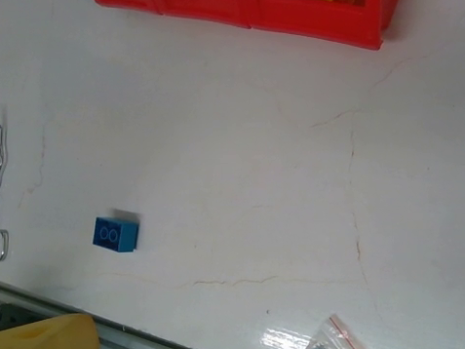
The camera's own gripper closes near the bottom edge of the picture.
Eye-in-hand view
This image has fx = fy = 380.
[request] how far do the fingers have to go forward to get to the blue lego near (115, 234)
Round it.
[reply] 28 centimetres
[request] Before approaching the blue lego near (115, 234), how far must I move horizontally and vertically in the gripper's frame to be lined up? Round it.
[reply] 18 centimetres to the left, then 15 centimetres down
